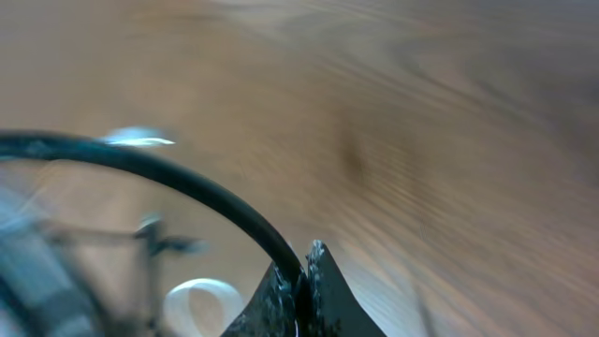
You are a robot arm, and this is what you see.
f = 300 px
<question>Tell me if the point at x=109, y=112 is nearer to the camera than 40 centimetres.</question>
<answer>No</answer>
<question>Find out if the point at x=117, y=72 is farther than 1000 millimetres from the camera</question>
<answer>No</answer>
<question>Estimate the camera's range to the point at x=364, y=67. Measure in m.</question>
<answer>0.403 metres</answer>
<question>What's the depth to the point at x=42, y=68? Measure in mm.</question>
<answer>705 millimetres</answer>
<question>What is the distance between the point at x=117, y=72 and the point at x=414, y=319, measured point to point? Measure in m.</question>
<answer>0.865 metres</answer>
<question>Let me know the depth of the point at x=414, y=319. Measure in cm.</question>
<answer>28.2 centimetres</answer>
